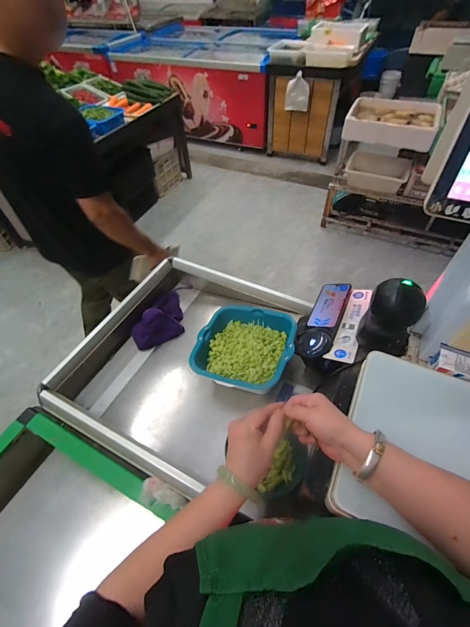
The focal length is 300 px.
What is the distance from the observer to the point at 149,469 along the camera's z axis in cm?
61.9

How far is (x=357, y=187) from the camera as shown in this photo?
240.7 centimetres

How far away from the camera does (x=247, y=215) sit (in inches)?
103.12

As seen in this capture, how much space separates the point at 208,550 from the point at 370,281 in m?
2.174

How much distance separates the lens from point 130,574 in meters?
0.324

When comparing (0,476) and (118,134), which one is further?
(118,134)

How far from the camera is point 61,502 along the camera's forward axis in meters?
0.740

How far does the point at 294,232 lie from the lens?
98.62 inches

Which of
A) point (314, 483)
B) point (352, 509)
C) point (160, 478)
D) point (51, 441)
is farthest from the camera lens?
point (51, 441)

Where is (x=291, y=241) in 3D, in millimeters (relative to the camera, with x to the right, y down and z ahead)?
(460, -593, 2439)

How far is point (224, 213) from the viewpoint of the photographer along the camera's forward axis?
2.743m

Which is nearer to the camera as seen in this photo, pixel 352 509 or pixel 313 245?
pixel 352 509

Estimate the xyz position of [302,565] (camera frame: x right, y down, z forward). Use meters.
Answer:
(0.057, 0.211, 0.251)

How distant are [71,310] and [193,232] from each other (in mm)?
1117

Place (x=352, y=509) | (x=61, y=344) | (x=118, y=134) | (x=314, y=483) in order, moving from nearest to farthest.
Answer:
(x=352, y=509)
(x=314, y=483)
(x=61, y=344)
(x=118, y=134)

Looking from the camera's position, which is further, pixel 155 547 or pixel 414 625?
pixel 155 547

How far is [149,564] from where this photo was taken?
1.077 ft

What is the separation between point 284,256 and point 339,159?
93.8 cm

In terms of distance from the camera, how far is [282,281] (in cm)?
219.6

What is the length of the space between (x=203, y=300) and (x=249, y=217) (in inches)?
71.29

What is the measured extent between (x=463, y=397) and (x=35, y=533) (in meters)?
0.941

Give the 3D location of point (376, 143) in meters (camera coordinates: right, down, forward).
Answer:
(1.001, -1.211, 2.116)

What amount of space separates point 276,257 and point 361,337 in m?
1.791
